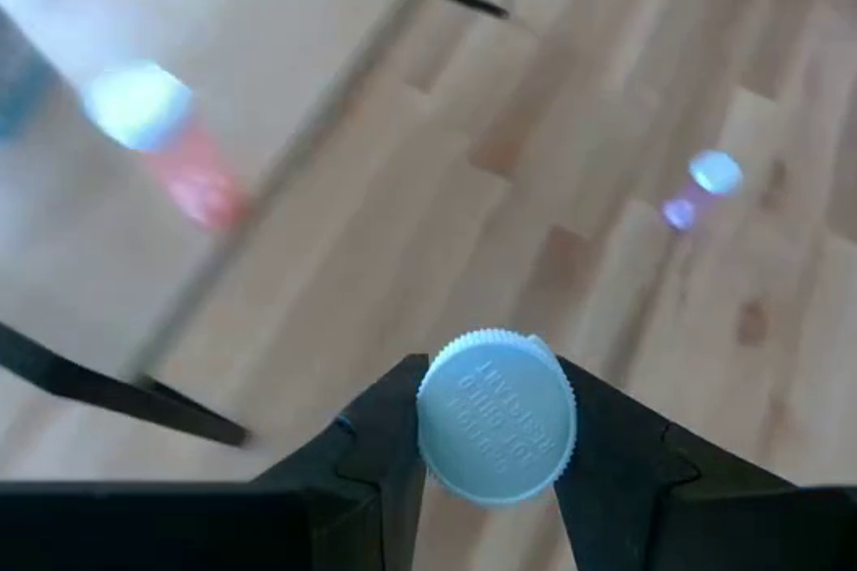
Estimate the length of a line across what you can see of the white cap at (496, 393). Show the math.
Physical size ≈ 2.8 cm
Edge pixels: (496, 328), (496, 505)
Size in the image = 505 − 328 = 177 px
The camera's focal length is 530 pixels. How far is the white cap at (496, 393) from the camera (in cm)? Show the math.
Depth = focal length × physical size / size in the image = 530 × 2.8 / 177 = 8.4 cm
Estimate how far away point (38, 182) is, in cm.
22.0
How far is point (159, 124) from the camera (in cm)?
15.8
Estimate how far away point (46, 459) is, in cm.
32.0
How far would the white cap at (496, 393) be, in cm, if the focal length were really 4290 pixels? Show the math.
Depth = focal length × physical size / size in the image = 4290 × 2.8 / 177 = 67.9 cm
